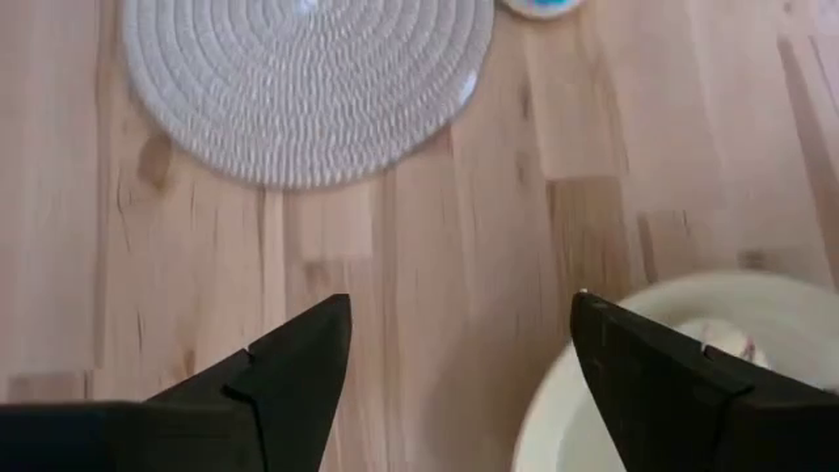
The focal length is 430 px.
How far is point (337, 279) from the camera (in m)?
0.208
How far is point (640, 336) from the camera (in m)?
0.079
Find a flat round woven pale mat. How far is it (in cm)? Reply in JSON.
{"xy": [304, 80], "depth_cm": 21.7}
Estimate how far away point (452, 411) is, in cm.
20.2
